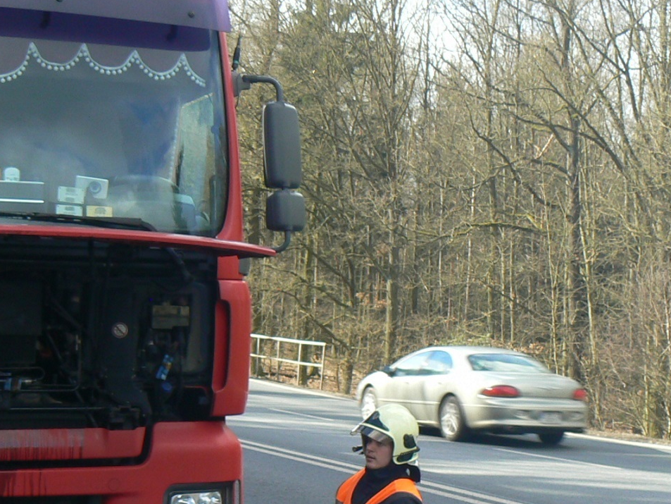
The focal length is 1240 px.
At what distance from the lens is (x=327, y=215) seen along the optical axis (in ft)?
117

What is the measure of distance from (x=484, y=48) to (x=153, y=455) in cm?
3045

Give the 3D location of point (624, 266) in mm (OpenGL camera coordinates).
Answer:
(7566, -391, -32527)

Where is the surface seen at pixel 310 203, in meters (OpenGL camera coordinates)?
(-0.72, 1.36, -35.27)

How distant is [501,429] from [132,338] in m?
12.5

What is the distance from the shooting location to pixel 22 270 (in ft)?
17.3

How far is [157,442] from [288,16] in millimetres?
32389

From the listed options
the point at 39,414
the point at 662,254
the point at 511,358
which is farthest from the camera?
the point at 662,254

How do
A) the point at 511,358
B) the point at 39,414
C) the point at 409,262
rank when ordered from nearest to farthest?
the point at 39,414
the point at 511,358
the point at 409,262

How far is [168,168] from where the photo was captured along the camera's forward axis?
559 centimetres

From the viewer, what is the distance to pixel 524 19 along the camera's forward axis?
33.0m

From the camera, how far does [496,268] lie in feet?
122

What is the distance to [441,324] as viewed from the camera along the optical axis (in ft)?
118

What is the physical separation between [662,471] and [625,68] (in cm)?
1971

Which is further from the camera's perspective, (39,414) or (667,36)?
(667,36)

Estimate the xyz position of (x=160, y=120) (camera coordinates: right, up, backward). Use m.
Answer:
(-0.79, 0.59, -5.65)

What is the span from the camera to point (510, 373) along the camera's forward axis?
56.7ft

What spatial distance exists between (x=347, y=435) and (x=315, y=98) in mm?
19131

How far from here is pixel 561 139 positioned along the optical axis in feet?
105

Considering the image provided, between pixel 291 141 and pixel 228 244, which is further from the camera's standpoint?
pixel 291 141

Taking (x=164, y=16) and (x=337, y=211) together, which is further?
(x=337, y=211)

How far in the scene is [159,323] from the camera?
5.32 m

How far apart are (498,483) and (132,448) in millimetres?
7749
